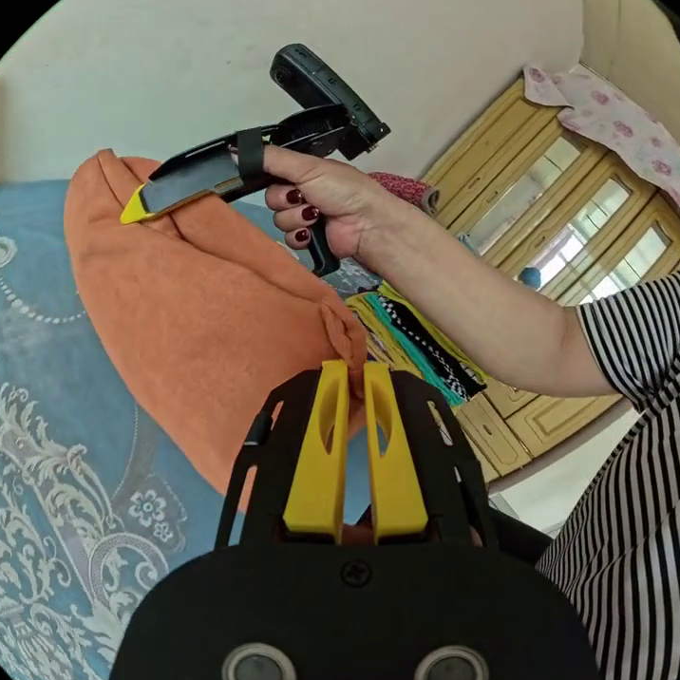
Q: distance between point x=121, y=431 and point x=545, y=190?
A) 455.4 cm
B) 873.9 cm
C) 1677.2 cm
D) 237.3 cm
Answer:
D
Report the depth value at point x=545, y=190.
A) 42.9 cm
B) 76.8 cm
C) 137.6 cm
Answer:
C
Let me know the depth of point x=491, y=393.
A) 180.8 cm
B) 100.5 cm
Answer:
A
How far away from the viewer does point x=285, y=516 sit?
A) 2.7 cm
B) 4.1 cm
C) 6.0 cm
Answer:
C
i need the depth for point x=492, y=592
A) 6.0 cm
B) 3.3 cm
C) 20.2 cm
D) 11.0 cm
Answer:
B
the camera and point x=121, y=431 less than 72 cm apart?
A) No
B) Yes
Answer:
B
